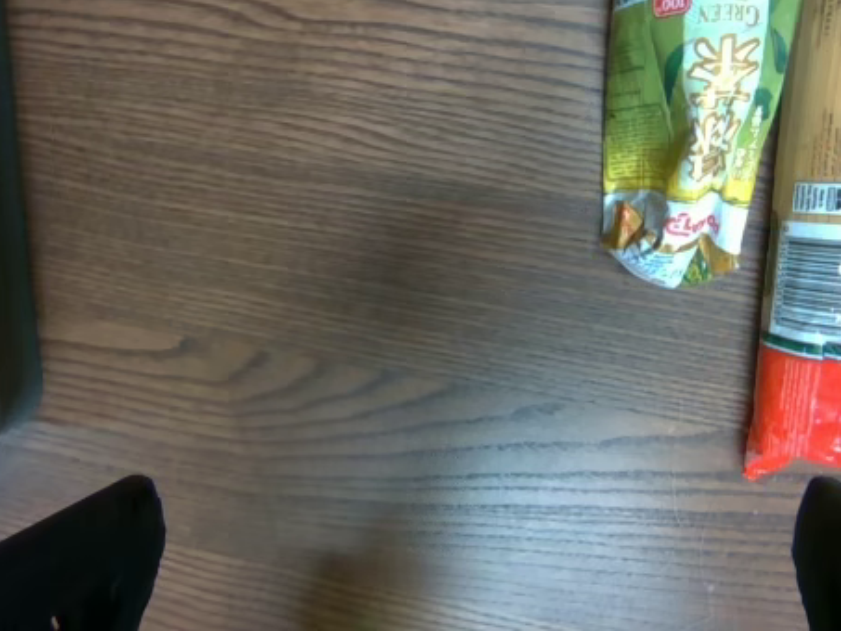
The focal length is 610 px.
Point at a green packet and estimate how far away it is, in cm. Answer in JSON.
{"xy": [702, 21], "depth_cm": 18.7}
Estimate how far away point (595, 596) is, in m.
0.299
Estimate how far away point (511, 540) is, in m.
0.298
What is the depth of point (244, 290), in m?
0.286
